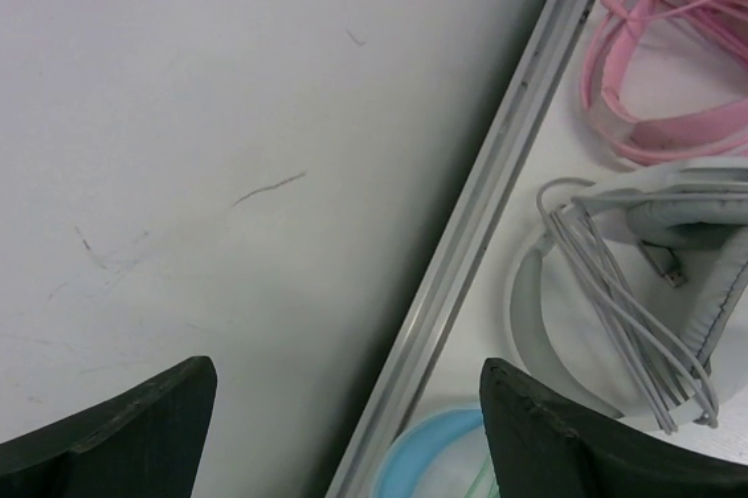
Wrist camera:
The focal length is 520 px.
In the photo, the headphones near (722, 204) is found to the right of the gripper.
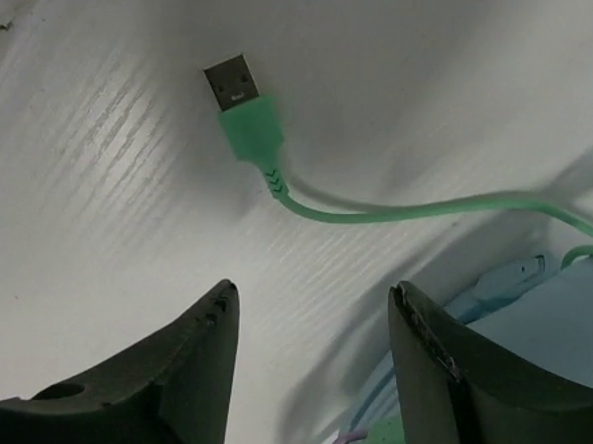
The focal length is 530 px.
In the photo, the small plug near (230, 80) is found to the left of the gripper.
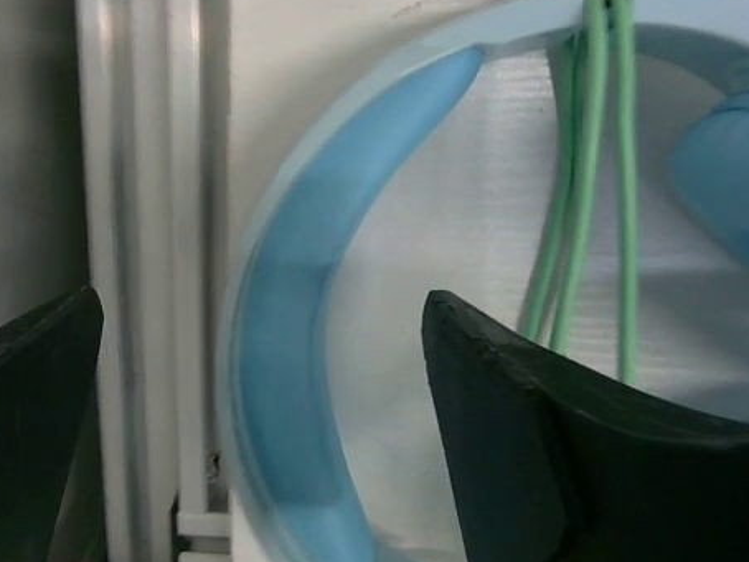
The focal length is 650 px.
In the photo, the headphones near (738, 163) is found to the right of the gripper.
